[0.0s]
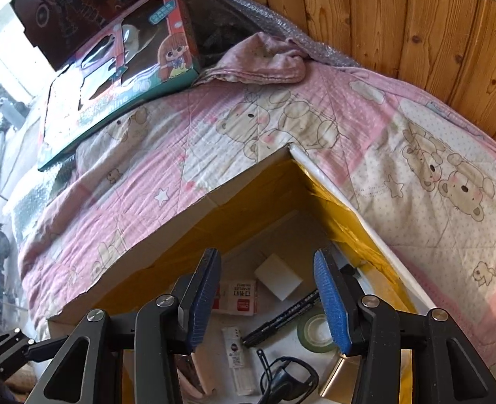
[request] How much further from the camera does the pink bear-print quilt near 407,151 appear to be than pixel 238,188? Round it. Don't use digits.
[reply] eight centimetres
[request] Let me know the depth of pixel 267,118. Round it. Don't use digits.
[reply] thirty-five centimetres
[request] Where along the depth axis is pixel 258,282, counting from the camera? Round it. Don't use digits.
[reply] twenty-five centimetres
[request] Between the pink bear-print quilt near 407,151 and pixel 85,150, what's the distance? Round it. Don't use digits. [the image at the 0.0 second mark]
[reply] fifty-six centimetres
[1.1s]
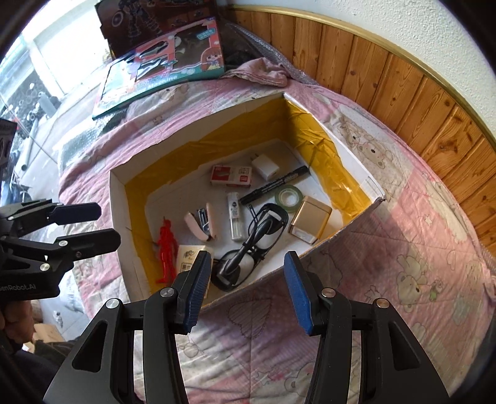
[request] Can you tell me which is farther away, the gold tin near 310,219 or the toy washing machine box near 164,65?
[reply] the toy washing machine box
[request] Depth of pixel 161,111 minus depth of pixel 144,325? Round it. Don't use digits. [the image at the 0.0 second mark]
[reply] thirty-two centimetres
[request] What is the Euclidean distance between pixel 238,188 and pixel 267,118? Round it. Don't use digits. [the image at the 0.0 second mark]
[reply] twenty centimetres
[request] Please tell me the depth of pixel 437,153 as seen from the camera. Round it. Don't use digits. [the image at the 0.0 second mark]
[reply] twenty-five centimetres
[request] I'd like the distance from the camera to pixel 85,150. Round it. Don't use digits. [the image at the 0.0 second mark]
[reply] forty-one centimetres
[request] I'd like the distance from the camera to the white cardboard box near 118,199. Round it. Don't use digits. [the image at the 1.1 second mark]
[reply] twenty-three centimetres
